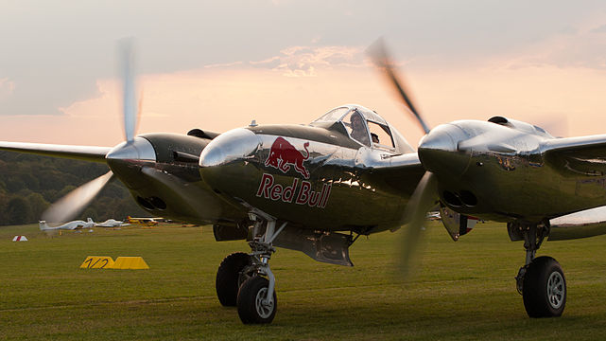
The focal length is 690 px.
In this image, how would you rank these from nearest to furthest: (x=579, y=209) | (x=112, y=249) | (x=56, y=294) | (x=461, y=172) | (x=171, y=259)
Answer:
(x=461, y=172)
(x=579, y=209)
(x=56, y=294)
(x=171, y=259)
(x=112, y=249)

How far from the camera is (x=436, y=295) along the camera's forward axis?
1627 centimetres

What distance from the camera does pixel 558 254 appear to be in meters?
30.8

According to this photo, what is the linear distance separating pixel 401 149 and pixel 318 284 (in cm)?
690

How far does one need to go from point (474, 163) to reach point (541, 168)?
4.58 ft

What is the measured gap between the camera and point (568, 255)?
29984mm

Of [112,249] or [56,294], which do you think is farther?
[112,249]

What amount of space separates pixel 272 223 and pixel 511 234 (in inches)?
182

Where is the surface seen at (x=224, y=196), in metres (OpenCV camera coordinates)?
(-1.24, 0.41, 10.95)

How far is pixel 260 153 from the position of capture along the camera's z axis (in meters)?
10.8

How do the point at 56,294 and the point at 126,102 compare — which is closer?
the point at 126,102

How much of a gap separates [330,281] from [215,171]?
10.2 meters

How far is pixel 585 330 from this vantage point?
422 inches

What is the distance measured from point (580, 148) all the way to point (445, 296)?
656 cm

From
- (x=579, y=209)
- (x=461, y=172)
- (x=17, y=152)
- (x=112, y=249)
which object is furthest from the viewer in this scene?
(x=112, y=249)

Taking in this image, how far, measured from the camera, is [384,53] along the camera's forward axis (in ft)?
39.7

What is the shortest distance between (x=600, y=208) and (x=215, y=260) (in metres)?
20.9

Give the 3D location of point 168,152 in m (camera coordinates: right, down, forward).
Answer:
(-2.35, -0.31, 12.10)

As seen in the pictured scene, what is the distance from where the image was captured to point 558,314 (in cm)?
1188

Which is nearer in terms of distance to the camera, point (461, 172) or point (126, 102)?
point (461, 172)

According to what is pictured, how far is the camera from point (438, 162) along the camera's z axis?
997 centimetres

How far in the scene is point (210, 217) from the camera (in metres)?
13.0

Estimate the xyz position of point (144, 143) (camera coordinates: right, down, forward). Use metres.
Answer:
(-2.77, -0.47, 12.06)
